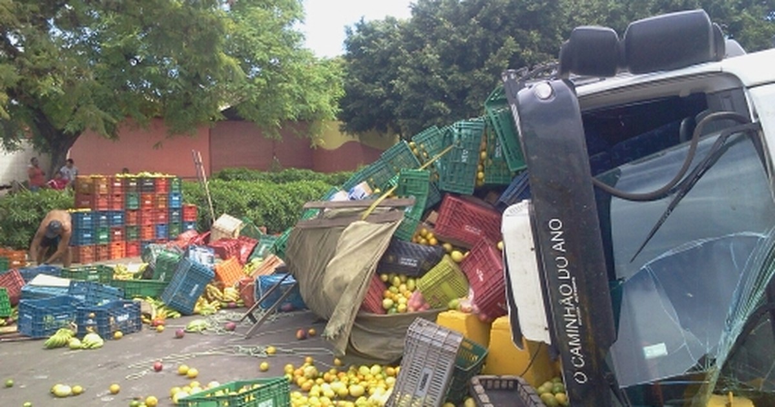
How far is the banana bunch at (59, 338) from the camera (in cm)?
768.0
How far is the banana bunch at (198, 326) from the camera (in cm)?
846.9
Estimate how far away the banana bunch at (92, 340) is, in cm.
764.5
